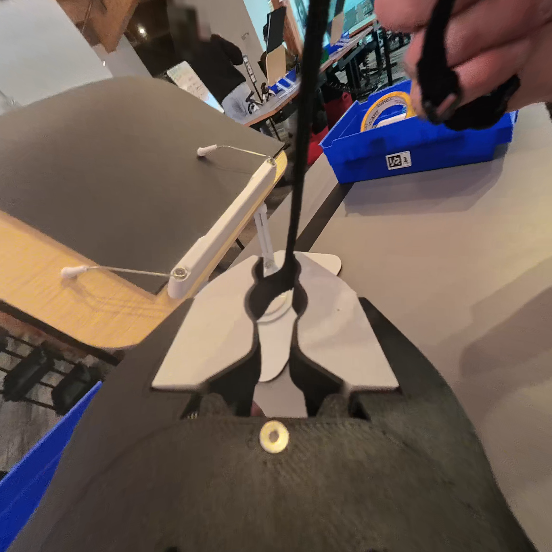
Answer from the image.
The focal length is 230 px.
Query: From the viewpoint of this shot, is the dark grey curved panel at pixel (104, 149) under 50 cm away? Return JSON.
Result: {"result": true}
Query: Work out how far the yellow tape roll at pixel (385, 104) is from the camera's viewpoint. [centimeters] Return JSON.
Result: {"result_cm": 45.7}
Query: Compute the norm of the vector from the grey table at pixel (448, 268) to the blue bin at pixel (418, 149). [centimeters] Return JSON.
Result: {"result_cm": 24.4}
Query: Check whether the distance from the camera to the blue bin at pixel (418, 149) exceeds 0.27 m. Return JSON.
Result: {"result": true}
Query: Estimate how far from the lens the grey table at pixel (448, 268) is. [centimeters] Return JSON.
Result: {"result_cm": 28.1}
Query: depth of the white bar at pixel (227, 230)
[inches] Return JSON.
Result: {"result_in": 9.3}
